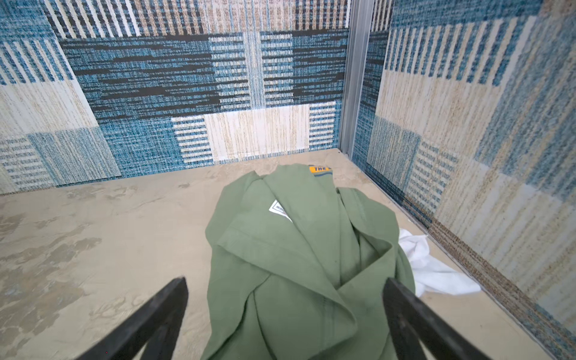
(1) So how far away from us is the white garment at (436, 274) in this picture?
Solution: 22.0 centimetres
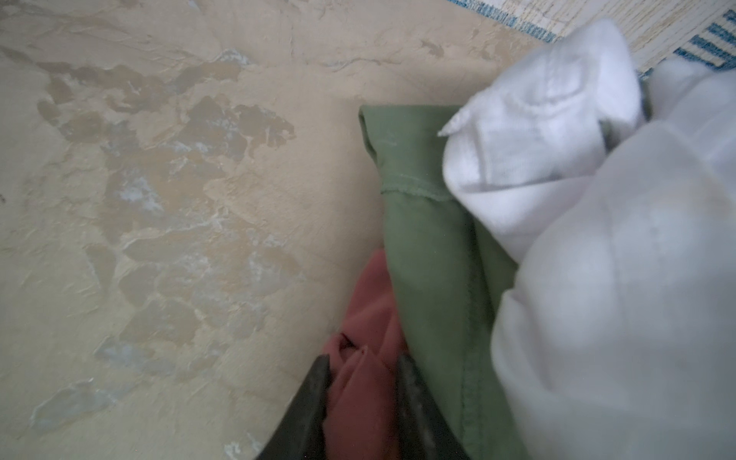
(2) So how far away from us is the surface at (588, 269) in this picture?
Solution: 5.9 centimetres
